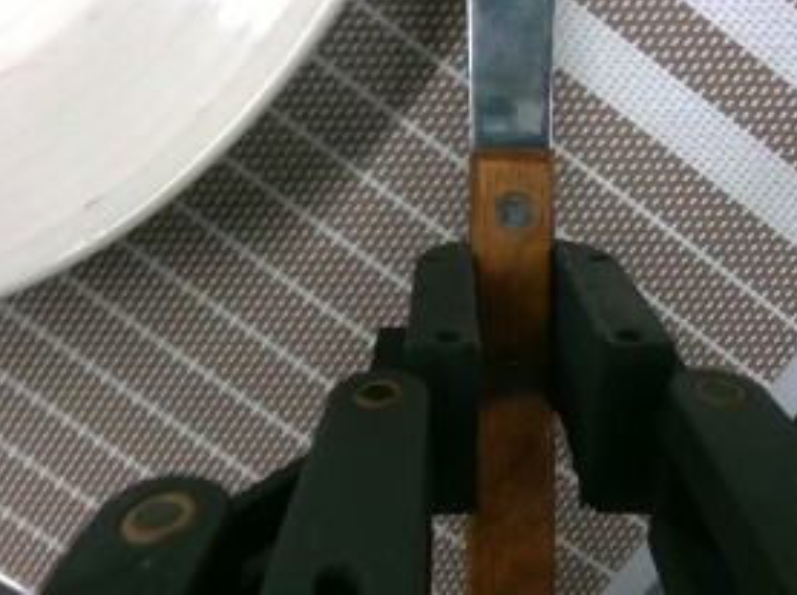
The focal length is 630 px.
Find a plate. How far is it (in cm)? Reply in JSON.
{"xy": [82, 35], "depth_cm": 9.7}
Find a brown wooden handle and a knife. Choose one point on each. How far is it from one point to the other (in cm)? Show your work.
Brown wooden handle: at (507, 173), depth ≈ 8.6 cm
Knife: at (516, 547), depth ≈ 8.9 cm
Offset in the image plane ≈ 5.3 cm
Depth offset = 8.9 - 8.6 = 0.3 cm
Total distance = √(offset in the image plane² + depth offset²) = √(5.3² + 0.3²) = 5.3 cm
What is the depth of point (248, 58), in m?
0.086
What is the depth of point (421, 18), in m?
0.117
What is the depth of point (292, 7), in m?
0.085
